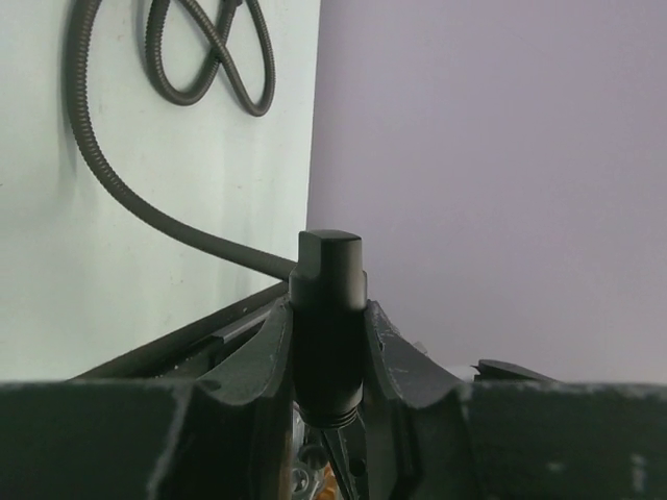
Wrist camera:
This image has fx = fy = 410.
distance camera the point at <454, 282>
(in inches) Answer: 32.4 inches
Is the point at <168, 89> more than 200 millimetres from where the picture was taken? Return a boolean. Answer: True
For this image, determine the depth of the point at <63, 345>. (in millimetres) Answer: 321 millimetres
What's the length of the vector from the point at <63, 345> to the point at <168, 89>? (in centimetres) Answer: 24.3 centimetres
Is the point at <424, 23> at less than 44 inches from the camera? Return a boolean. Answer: True
